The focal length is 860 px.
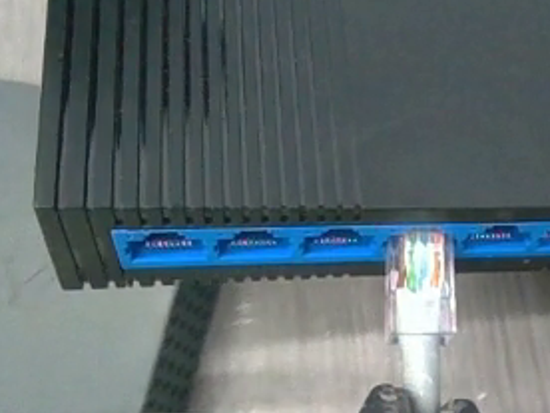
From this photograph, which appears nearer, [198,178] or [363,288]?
[198,178]

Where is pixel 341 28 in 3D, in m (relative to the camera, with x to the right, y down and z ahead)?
(0.013, -0.032, 0.161)

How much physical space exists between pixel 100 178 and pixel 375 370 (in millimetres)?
93

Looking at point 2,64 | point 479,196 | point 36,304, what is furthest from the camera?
point 2,64

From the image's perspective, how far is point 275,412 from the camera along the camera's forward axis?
21.1cm

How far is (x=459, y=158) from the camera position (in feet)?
0.48

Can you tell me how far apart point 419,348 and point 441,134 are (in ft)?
0.12

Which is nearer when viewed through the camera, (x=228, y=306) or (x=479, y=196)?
(x=479, y=196)

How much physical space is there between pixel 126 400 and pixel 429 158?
92mm

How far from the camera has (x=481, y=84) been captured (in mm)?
155

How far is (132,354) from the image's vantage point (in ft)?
0.66

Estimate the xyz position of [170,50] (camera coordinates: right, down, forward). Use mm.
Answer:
(-17, -26, 157)

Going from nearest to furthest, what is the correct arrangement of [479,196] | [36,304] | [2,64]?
1. [479,196]
2. [36,304]
3. [2,64]

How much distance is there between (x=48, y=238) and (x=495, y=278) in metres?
0.11

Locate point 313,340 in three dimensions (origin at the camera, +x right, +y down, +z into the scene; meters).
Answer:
(0.010, 0.033, 0.215)

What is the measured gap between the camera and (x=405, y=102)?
6.01 inches

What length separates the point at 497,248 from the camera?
15.3 cm

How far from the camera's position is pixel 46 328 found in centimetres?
20.7

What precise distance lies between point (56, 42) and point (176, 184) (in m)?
0.03

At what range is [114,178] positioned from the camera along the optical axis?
14.5 cm

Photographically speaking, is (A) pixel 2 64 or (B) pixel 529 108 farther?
(A) pixel 2 64

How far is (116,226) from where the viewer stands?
147 millimetres
